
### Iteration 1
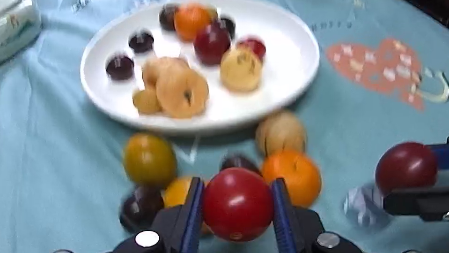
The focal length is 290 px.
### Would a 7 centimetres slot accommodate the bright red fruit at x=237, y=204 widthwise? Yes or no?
yes


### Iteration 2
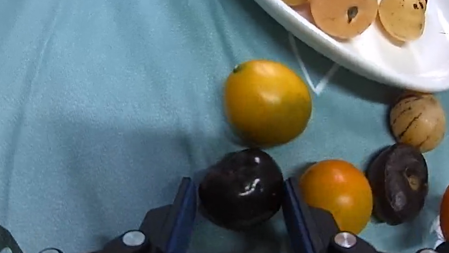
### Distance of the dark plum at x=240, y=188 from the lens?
10.7 centimetres

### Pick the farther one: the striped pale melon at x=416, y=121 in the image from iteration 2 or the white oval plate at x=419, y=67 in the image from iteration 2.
the white oval plate

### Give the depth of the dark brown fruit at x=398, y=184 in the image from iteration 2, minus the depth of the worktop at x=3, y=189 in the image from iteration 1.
-5.0 centimetres

